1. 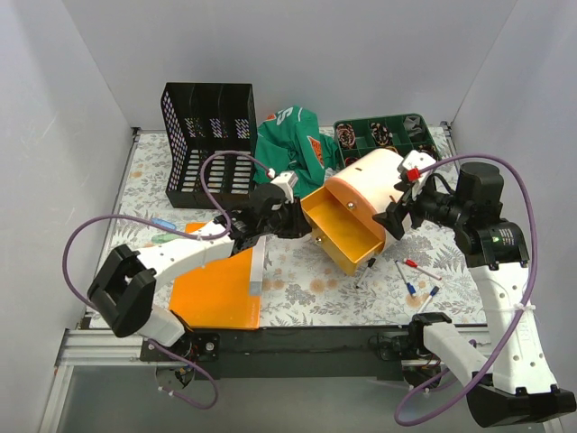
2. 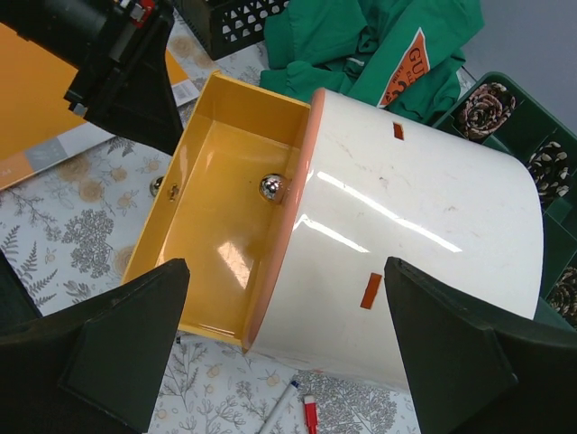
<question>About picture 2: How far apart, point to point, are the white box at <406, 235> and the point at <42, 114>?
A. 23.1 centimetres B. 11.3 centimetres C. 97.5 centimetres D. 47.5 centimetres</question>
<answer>D</answer>
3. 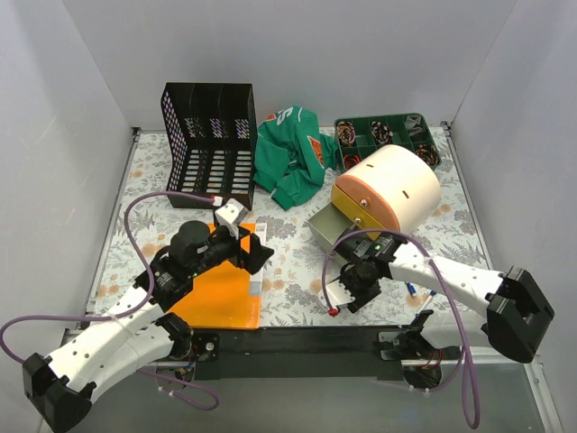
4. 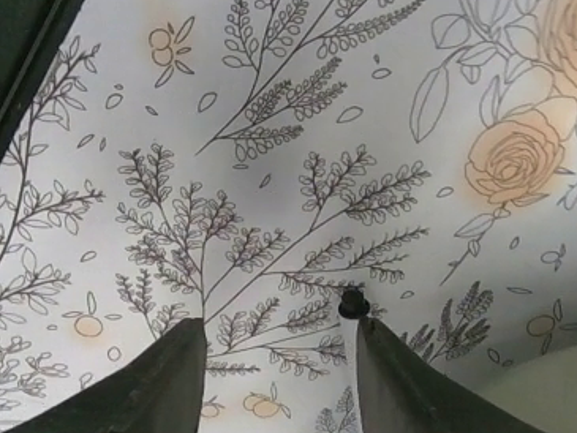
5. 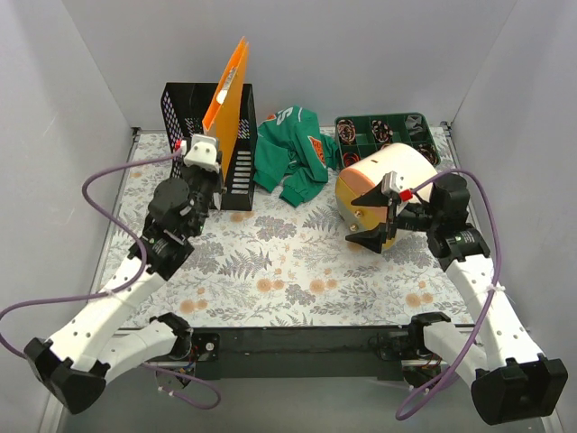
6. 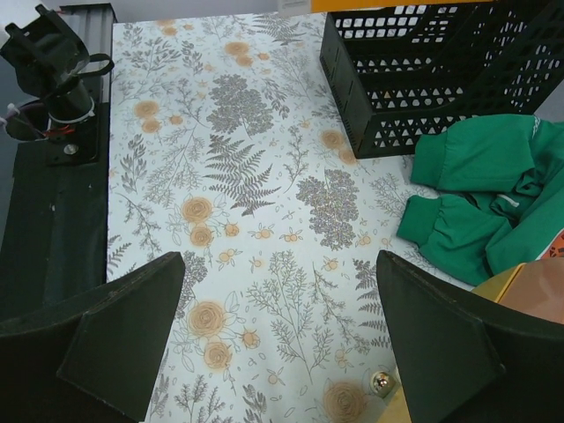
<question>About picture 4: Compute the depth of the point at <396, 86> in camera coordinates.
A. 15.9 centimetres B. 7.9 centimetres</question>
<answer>A</answer>
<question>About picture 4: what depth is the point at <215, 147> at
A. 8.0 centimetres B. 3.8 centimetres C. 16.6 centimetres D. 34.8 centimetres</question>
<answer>C</answer>
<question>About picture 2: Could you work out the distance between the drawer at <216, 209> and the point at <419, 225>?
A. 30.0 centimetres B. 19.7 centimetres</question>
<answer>B</answer>
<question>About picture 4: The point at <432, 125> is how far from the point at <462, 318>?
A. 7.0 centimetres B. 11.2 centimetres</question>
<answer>A</answer>
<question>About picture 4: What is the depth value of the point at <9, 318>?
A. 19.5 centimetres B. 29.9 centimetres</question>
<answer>A</answer>
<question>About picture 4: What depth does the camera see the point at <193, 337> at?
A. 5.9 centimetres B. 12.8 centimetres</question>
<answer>B</answer>
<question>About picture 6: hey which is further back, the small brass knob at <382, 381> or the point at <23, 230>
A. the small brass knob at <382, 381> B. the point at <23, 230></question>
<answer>B</answer>
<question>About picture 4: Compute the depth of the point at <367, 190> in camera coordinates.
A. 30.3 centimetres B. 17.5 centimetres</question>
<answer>B</answer>
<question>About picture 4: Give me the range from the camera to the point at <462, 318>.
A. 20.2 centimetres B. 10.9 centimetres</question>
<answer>A</answer>
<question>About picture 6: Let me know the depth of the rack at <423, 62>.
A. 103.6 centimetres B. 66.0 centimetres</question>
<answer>B</answer>
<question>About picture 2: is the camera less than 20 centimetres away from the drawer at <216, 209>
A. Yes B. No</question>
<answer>B</answer>
